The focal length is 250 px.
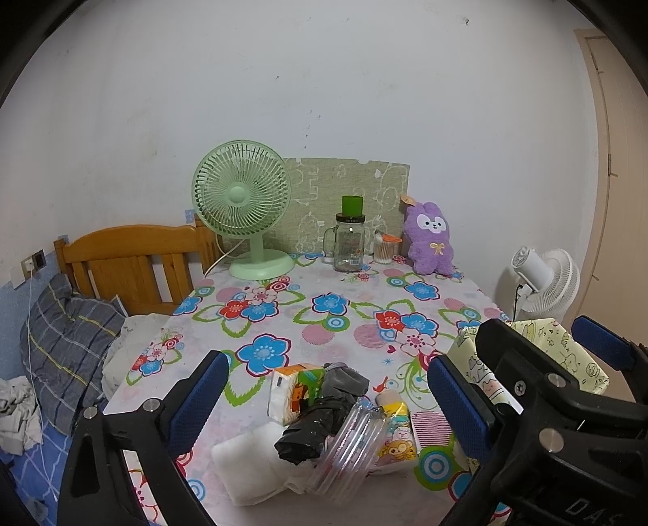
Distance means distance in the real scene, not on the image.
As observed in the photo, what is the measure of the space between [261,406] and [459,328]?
36.2 cm

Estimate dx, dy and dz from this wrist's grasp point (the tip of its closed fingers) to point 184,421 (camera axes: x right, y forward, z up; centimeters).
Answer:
(-4.9, -6.4, -1.3)

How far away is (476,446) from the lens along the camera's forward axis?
59 mm

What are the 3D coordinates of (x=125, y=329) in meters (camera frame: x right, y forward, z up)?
(-0.612, 0.566, -0.140)

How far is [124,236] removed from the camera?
0.658 metres

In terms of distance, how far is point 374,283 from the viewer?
0.577 meters

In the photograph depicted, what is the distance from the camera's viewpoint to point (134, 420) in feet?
0.175

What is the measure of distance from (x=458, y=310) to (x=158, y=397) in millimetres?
557

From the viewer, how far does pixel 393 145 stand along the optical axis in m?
0.619

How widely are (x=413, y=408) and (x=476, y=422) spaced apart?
24.0 centimetres

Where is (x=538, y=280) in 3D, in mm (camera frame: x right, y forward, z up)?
(711, 611, 10)

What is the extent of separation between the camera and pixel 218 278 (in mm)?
592

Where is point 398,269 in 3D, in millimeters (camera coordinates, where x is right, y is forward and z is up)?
(194, 656, 38)

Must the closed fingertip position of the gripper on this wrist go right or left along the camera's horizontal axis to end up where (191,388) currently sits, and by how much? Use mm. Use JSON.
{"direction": "left", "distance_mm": 51}

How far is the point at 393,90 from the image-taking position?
1.770ft

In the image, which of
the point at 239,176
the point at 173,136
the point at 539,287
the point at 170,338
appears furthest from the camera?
the point at 539,287

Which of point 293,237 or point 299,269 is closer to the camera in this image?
point 299,269

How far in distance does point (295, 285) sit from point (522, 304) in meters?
0.774

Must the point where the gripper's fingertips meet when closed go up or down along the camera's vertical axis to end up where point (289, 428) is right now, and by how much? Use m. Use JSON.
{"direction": "down", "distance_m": 0.095}

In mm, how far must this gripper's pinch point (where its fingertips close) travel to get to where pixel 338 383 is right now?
157

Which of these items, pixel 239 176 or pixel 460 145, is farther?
pixel 460 145

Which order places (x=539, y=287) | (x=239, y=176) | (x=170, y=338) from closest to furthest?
(x=170, y=338) < (x=239, y=176) < (x=539, y=287)

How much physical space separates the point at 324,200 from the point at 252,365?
1.681 ft

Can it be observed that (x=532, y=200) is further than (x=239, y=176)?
Yes

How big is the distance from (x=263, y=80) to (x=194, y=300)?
621 millimetres

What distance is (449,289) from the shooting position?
55.5 cm

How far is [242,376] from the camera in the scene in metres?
0.316
